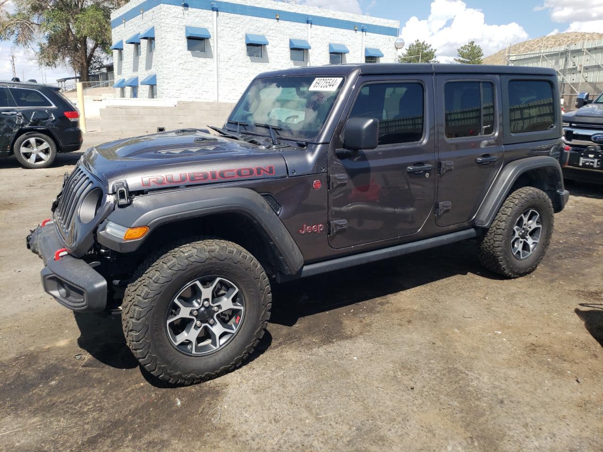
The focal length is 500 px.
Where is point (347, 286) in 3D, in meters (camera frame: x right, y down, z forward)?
(0.43, 0.57, 4.70)

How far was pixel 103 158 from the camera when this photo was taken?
3.32 metres

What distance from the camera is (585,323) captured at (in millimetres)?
4004

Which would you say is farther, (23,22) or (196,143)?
(23,22)

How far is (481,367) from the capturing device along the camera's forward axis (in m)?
3.34

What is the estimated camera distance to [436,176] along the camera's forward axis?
4.06 meters

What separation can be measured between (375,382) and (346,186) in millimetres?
1348

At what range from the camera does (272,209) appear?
10.7 feet

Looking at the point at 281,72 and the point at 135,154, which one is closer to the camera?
the point at 135,154

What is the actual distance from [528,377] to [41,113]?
407 inches

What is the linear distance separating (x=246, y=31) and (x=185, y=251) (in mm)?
24753

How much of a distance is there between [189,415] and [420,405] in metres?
1.34

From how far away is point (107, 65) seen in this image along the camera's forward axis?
140 feet

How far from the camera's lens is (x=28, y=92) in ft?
33.6

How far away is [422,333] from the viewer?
380cm

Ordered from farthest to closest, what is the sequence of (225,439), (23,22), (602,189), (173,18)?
1. (23,22)
2. (173,18)
3. (602,189)
4. (225,439)

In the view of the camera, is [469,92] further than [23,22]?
No

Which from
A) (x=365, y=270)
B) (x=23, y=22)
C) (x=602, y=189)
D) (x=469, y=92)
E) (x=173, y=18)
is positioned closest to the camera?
(x=469, y=92)

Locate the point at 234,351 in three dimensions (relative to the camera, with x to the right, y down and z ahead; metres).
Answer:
(-0.43, 0.80, 3.18)

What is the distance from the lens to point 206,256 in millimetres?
2961

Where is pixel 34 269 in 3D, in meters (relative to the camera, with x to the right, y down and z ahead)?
(-2.67, 0.44, 4.99)

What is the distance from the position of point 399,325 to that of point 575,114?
24.0ft

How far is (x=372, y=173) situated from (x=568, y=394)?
1.90 metres
